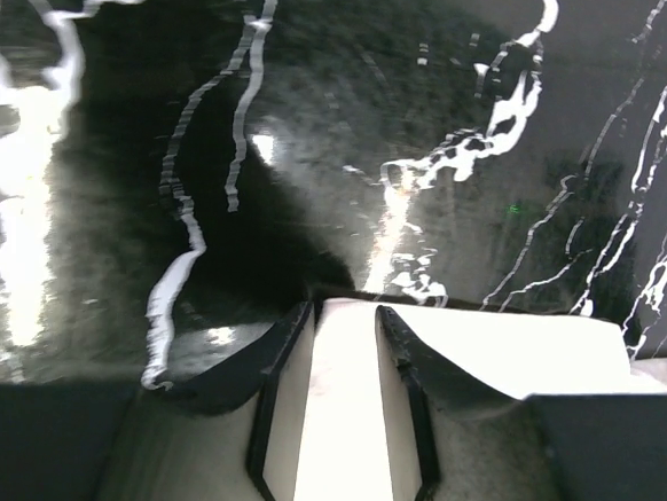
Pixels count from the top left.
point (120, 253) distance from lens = 121 millimeters.
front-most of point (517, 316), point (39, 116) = Point (39, 116).
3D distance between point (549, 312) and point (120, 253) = 184 millimeters.
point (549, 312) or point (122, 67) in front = Point (122, 67).
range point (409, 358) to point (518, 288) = 116 millimeters.
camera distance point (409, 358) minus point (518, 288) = -96 millimeters.
